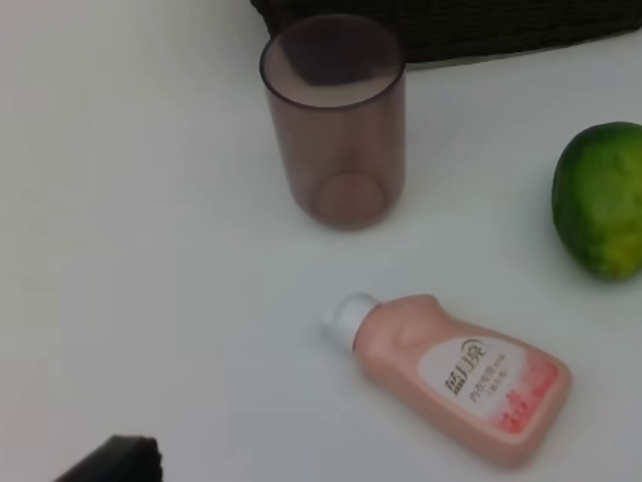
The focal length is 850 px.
If the mauve cup slid into the green fruit near (x=615, y=182), which way would the green fruit near (x=615, y=182) get knocked from the camera's view, right or left?
Right
Suppose the mauve cup is moved to where the green fruit near (x=615, y=182) now sits. Which way does it go in the image, left or right?
Right
